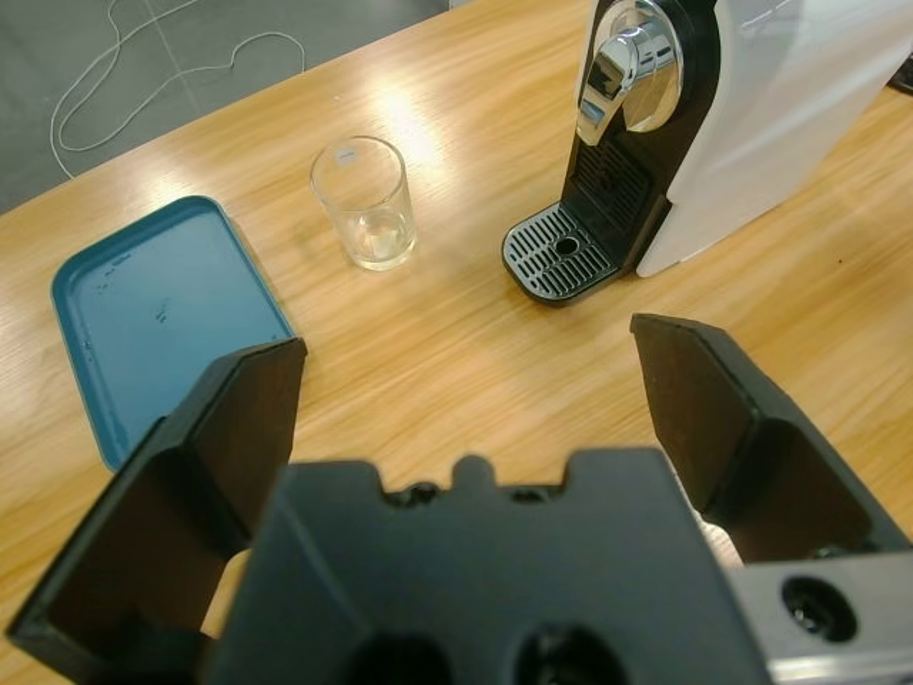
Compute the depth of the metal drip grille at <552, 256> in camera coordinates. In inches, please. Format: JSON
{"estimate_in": 13.9}
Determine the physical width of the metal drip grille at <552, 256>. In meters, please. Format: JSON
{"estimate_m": 0.074}
